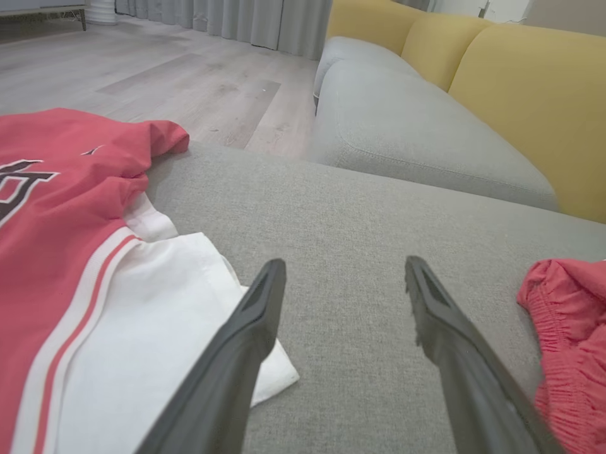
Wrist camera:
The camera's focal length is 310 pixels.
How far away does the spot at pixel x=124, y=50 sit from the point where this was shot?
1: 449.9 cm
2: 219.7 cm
2
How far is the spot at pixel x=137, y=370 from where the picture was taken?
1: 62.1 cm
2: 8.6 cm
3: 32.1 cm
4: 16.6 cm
4
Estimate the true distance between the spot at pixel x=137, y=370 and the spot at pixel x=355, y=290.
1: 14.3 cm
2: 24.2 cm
1
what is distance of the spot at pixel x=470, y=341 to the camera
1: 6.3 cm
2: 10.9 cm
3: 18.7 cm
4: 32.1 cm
1
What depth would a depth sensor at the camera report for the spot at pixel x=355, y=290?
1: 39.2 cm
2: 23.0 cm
2
